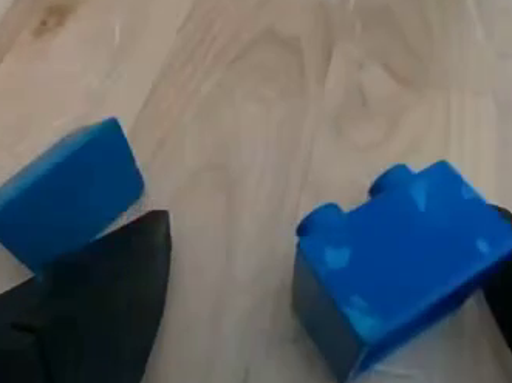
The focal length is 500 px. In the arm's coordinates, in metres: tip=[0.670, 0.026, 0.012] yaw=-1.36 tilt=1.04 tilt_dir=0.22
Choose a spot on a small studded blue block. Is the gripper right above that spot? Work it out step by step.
Small studded blue block: pixel (399, 264)
Where the gripper would land: (324, 242)
Gap right in the picture ≈ 0.009 m
Gap up in the picture ≈ -0.019 m
Picture right, in the arm's axes = (cos(yaw), sin(yaw)) = (cos(-1.36), sin(-1.36)) = (0.209, -0.978)
Picture up, in the arm's axes = (-sin(yaw), cos(yaw)) = (0.978, 0.209)
Move = gap right · picture right + gap up · picture up = 0.009 · (0.209, -0.978) + (-0.019) · (0.978, 0.209) = (-0.017, -0.013) m
New position = tip + move = (0.670, 0.026) + (-0.017, -0.013) = (0.653, 0.013) m
Length of the move = √((-0.017)² + (-0.013)²) = 0.021 m
Lined up (within 0.02 m)? 0.021 ≥ 0.02, so no
